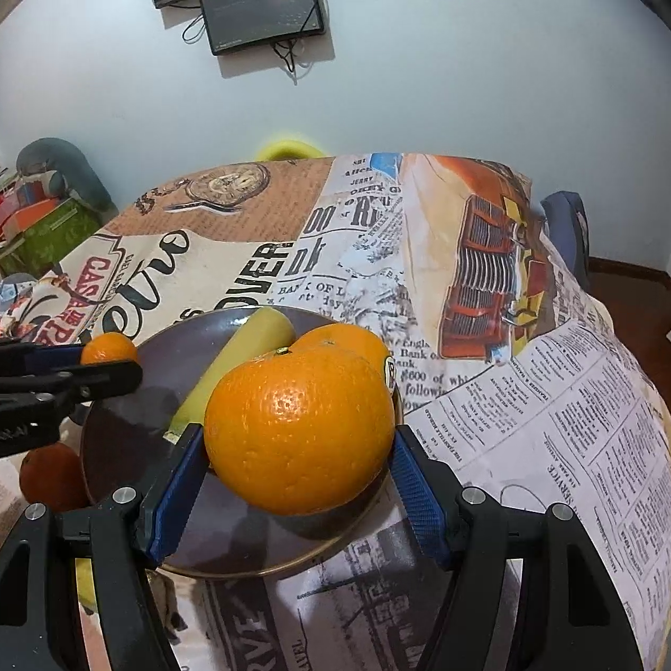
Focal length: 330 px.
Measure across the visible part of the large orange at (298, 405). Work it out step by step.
Actual size ≈ 5.3 cm
Opposite edges: (274, 353), (344, 504)
Size in the image = √((344 - 274)² + (504 - 353)²) = 166 px
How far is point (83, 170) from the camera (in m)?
1.08
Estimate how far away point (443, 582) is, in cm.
11.0
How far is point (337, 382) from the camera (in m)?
0.10
